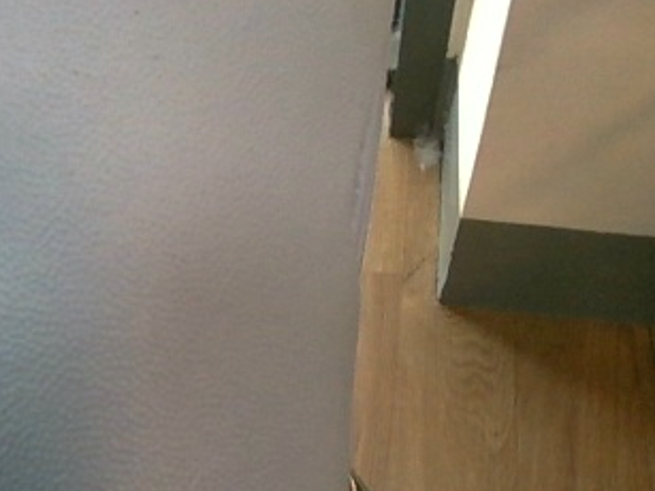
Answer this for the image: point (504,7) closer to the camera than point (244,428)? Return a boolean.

false

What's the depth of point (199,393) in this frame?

2.5 inches

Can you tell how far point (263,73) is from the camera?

2.7 inches

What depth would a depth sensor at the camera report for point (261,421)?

2.7 inches

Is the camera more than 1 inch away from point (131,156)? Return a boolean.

true

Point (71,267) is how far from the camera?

2.4 inches

